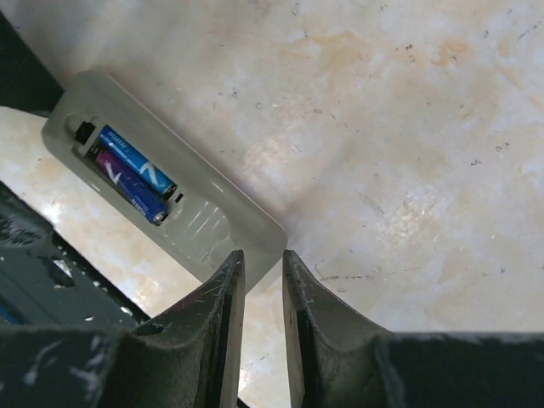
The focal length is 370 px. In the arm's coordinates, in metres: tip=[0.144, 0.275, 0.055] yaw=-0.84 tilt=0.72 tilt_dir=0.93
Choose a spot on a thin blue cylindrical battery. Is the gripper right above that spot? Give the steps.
Thin blue cylindrical battery: at (127, 153)
Spot straight below the gripper: (275, 240)
Gap right in the picture ≈ -0.070 m
Gap up in the picture ≈ 0.040 m
Picture right, in the arm's axes = (cos(yaw), sin(yaw)) = (cos(-0.84), sin(-0.84)) = (0.667, -0.745)
Picture up, in the arm's axes = (-sin(yaw), cos(yaw)) = (0.745, 0.667)
Move = gap right · picture right + gap up · picture up = -0.070 · (0.667, -0.745) + 0.040 · (0.745, 0.667) = (-0.017, 0.079) m
Target = tip + move = (0.144, 0.275) + (-0.017, 0.079) = (0.127, 0.354) m
Distance to move = √((-0.017)² + 0.079²) = 0.081 m
Lined up (within 0.02 m)? 0.081 ≥ 0.02, so no
